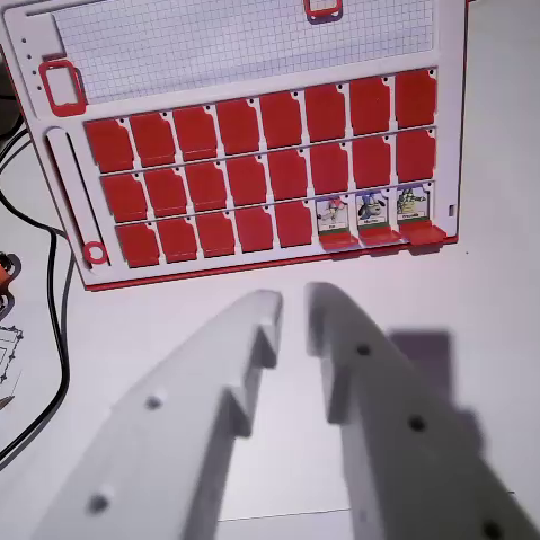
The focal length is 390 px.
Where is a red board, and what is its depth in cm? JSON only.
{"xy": [124, 189], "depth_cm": 29.4}
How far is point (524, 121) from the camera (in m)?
0.36
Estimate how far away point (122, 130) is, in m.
0.28
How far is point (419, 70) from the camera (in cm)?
26.6
